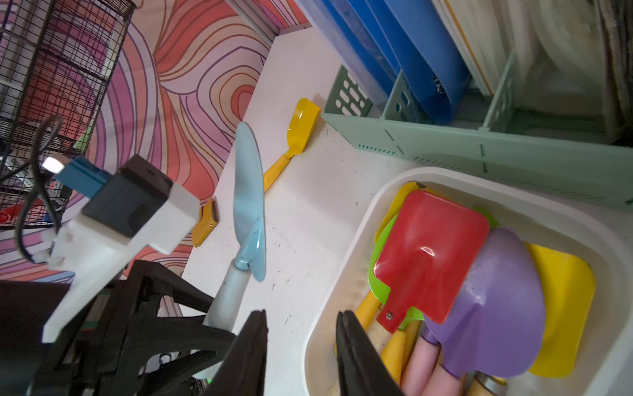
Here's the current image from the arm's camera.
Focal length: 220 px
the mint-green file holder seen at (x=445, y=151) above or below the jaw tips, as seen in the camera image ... above
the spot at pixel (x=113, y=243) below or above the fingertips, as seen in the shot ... above
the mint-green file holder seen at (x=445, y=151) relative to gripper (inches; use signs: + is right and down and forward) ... +5.1, -1.2, +5.6
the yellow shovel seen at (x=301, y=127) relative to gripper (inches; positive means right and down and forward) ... -0.4, -0.6, +13.6
